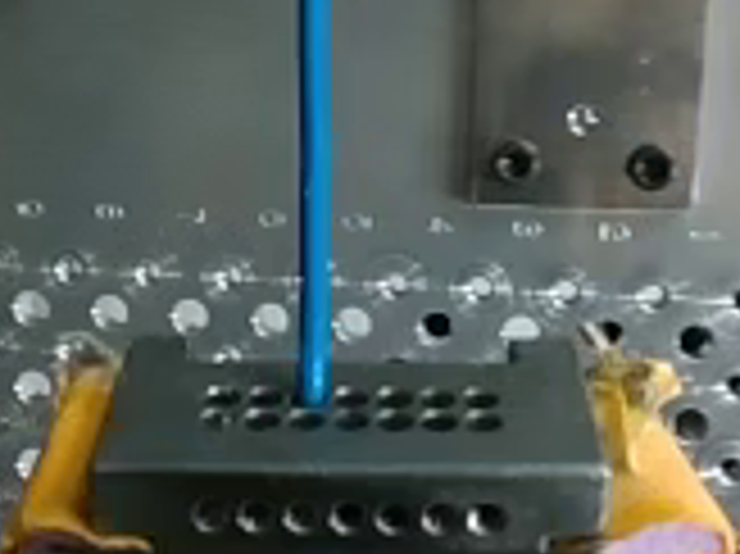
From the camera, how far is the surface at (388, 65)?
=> 32.2 centimetres
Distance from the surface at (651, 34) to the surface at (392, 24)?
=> 5.9 centimetres
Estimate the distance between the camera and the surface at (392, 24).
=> 32.2 centimetres
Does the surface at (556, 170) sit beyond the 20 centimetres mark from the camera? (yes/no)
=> yes
